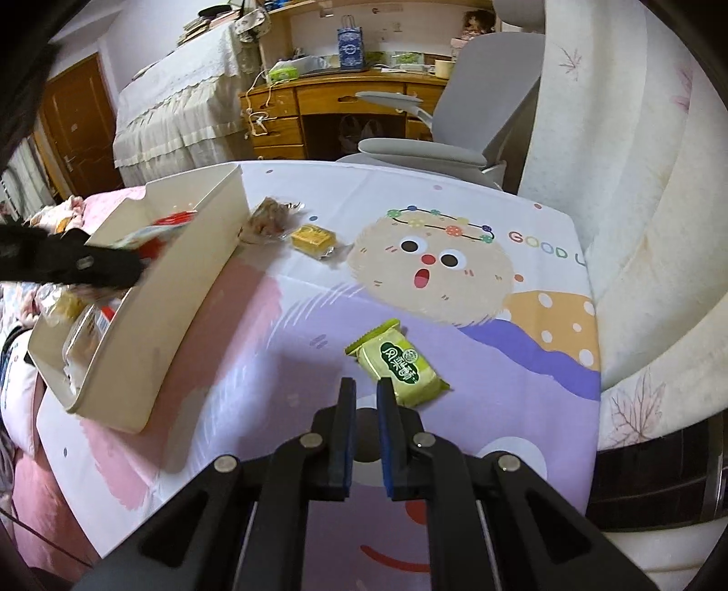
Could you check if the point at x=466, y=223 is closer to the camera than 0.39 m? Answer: yes
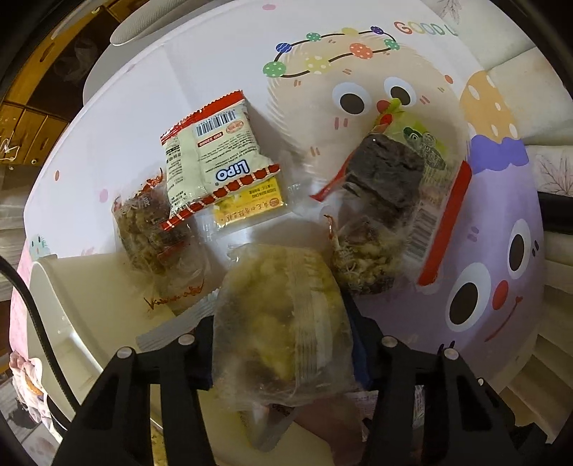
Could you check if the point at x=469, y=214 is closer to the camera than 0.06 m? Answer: no
